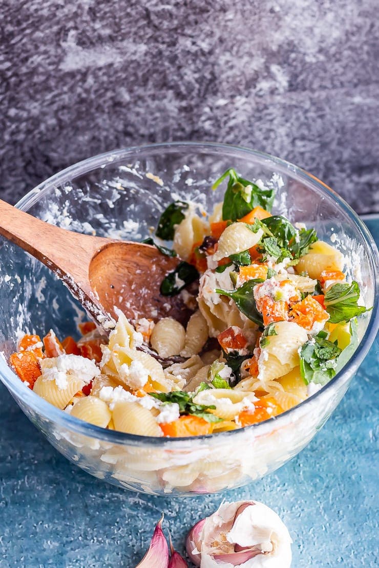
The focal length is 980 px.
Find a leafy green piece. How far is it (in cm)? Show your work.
Location: (187, 405)
Endpoints: (150, 392), (222, 419)
Span in pixels = √((222 - 150)² + (419 - 392)²) = 77 px
Physical span ≈ 4.4 cm
Distance from the camera = focal length × physical span / span in pixels = 980 × 4.4 / 77 = 56.0 cm
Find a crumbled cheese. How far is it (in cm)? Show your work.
Location: (68, 369)
Endpoints: (41, 370), (99, 369)
Span in pixels = √((99 - 41)² + (370 - 369)²) = 58 px
Physical span ≈ 3.6 cm
Distance from the camera = focal length × physical span / span in pixels = 980 × 3.6 / 58 = 60.8 cm
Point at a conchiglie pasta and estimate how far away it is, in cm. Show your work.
Location: (281, 351)
Endpoints: (263, 381), (297, 324)
Span in pixels = √((297 - 263)² + (381 - 324)²) = 66 px
Physical span ≈ 4.0 cm
Distance from the camera = focal length × physical span / span in pixels = 980 × 4.0 / 66 = 59.4 cm
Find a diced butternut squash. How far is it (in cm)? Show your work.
Location: (186, 427)
Endpoints: (161, 429), (211, 425)
Span in pixels = √((211 - 161)² + (429 - 425)²) = 50 px
Physical span ≈ 2.8 cm
Distance from the camera = focal length × physical span / span in pixels = 980 × 2.8 / 50 = 54.9 cm
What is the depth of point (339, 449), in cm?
66.2
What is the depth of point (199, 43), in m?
0.715
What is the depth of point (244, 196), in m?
0.684
